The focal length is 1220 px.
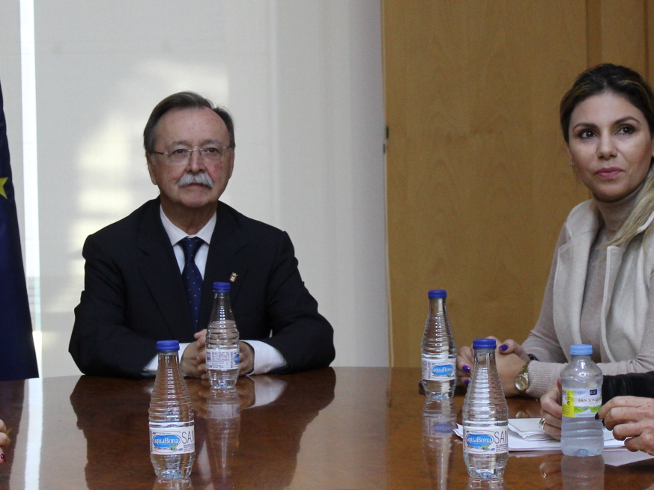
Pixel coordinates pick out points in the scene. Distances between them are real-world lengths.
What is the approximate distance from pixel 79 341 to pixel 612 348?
1345mm

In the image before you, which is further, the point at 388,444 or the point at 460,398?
the point at 460,398

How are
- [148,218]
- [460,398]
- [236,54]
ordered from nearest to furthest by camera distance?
[460,398]
[148,218]
[236,54]

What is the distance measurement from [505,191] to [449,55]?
1.99 feet

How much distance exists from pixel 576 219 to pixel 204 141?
1.05 meters

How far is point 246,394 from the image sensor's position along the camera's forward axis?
2793 millimetres

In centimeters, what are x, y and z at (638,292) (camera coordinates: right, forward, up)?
(70, 280, -11)

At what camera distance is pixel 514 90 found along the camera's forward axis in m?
5.05

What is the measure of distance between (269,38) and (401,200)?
2.81ft

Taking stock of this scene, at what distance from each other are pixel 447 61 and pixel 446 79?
0.24ft

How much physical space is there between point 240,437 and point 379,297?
9.29 feet

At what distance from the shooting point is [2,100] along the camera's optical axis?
167 inches

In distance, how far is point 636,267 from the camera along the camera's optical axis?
2.82 metres

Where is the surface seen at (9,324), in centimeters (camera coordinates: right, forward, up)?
(-103, 391, -26)

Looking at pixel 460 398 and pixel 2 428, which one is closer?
pixel 2 428

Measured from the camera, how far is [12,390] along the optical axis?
2910 mm

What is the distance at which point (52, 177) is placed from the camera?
15.7 ft

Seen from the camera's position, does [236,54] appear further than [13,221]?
Yes

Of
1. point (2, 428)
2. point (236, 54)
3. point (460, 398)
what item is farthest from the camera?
point (236, 54)

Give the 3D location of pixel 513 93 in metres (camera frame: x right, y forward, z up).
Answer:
(0.77, 5.05, 0.63)

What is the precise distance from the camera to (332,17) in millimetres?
4991

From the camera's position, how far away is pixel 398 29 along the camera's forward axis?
16.1 ft

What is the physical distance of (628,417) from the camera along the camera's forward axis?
1.96 m
